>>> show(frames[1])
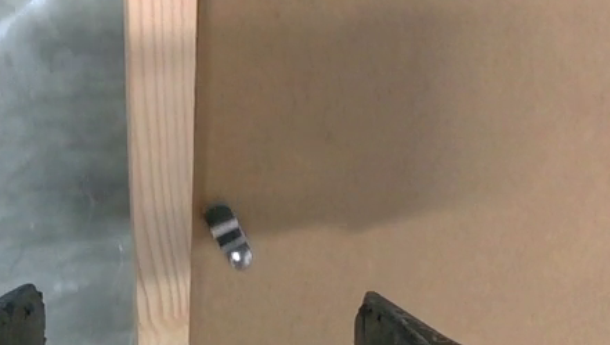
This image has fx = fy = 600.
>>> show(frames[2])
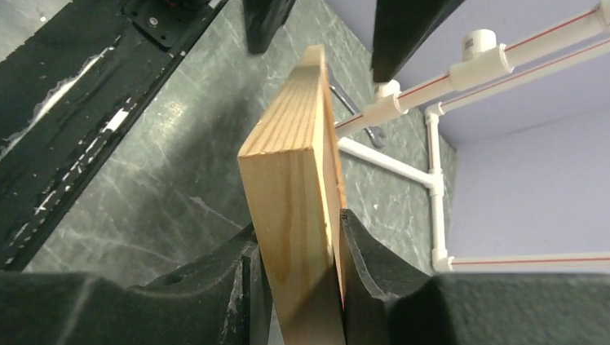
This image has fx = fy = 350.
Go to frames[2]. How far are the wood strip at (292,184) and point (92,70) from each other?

roughly 42.0 cm

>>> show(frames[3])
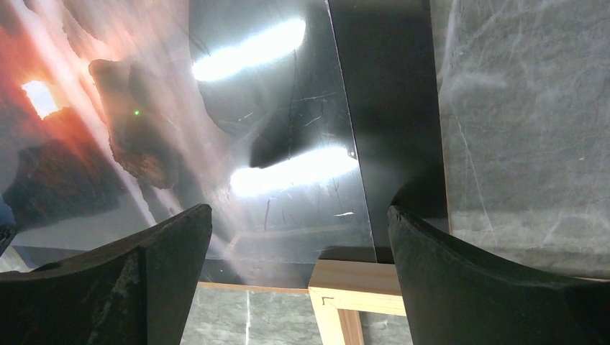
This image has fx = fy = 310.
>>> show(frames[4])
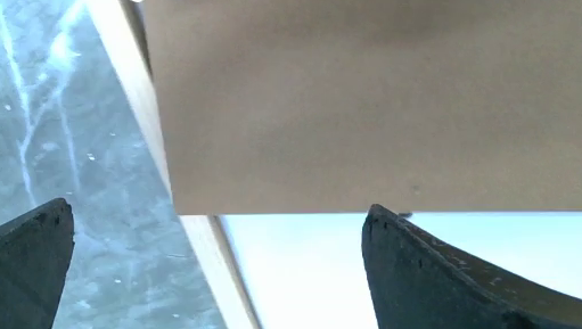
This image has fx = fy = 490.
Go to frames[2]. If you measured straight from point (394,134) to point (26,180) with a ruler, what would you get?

65.1 cm or so.

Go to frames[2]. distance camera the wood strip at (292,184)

It's 9.5 cm away.

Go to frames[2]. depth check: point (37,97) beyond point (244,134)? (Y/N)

N

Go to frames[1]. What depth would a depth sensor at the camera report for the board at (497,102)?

Approximately 17.4 cm.

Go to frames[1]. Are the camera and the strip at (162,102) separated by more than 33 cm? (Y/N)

N

